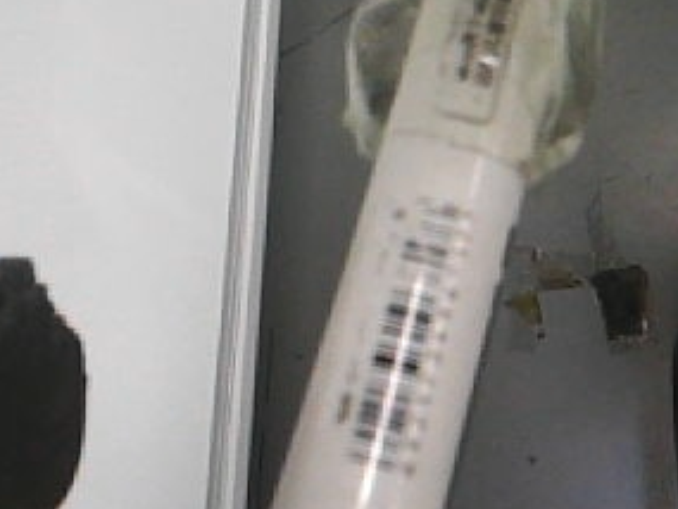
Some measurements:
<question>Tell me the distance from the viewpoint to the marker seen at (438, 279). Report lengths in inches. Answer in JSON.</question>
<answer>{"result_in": 4.1}</answer>
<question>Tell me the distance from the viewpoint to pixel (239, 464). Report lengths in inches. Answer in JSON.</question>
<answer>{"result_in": 17.7}</answer>
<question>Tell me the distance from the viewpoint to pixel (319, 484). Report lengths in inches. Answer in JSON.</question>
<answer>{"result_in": 4.0}</answer>
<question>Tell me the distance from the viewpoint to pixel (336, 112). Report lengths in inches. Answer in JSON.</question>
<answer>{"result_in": 48.4}</answer>
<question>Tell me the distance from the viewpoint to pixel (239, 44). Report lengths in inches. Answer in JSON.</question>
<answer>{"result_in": 18.5}</answer>
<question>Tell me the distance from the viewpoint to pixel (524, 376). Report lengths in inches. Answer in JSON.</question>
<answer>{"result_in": 44.3}</answer>
